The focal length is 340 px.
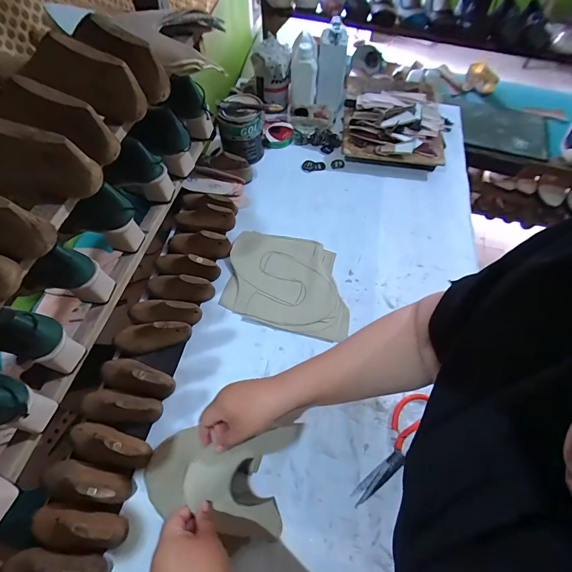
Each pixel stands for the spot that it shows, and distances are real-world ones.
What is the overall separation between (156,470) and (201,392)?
0.435ft

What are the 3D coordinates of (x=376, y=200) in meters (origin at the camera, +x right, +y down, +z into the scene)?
(0.225, -0.213, 0.861)

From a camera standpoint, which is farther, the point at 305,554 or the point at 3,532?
the point at 3,532

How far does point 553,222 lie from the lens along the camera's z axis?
1503mm

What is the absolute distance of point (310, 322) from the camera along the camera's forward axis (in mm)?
676

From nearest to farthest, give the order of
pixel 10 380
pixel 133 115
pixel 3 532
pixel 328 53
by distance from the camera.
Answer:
pixel 10 380, pixel 133 115, pixel 3 532, pixel 328 53

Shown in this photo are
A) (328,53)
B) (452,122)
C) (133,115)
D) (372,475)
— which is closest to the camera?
(133,115)

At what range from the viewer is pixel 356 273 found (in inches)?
29.21

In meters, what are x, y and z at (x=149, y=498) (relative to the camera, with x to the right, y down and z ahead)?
(-0.209, 0.324, 0.526)

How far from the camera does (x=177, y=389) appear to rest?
0.615m

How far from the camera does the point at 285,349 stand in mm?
659

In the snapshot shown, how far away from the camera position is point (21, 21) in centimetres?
66.6

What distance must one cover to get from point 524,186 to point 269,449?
4.649 feet

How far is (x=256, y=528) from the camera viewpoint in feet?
1.601

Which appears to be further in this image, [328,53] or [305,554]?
[328,53]

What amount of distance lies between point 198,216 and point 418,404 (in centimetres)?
58.5

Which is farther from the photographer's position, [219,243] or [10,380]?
[219,243]

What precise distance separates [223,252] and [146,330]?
22.4 cm

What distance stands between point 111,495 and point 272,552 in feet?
0.804

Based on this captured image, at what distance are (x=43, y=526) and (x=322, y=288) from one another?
1.901 feet

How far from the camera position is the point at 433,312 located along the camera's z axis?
17.30 inches

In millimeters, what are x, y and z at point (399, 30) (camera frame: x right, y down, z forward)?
(343, -771, 1040)

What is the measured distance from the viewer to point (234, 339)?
666mm
